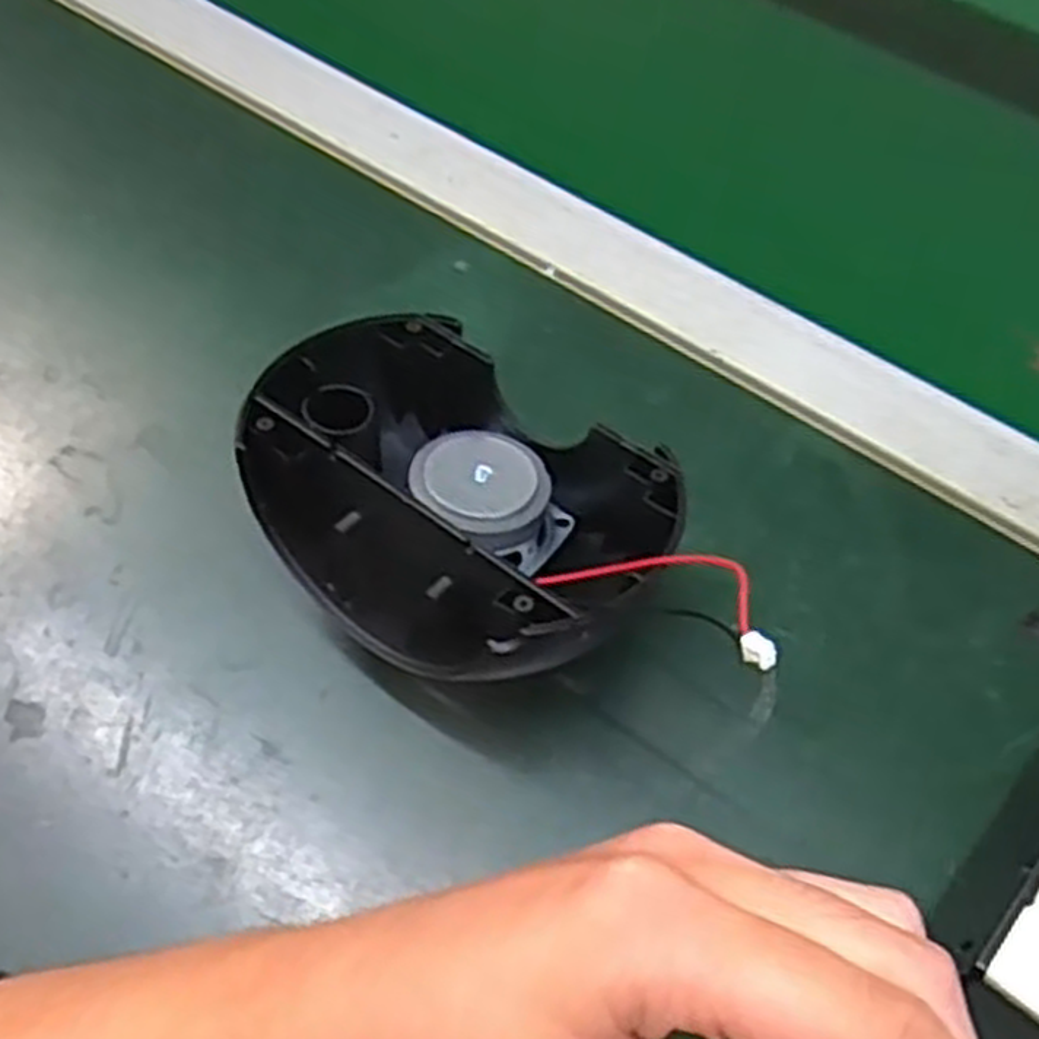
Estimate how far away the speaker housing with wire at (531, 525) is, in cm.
34.7
